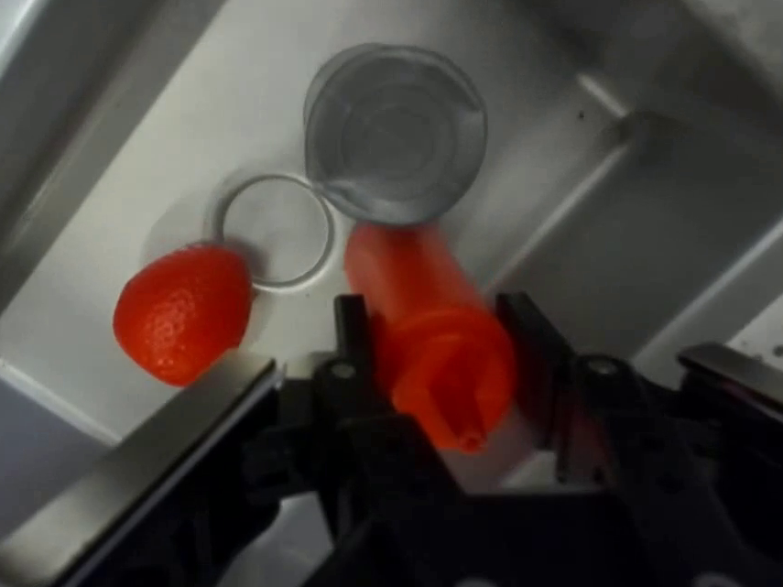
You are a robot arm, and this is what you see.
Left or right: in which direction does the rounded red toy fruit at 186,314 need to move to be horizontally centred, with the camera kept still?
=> right
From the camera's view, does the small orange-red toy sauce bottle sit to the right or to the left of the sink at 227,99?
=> right
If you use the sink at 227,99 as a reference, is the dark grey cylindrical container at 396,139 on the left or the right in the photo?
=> right
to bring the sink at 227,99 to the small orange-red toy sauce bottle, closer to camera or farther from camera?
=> closer
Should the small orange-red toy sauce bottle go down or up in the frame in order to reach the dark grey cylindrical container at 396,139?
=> up
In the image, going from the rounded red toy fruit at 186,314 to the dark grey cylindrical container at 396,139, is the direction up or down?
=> up
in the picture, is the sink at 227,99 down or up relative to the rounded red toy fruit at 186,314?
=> up
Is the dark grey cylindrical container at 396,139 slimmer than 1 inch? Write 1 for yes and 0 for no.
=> 0
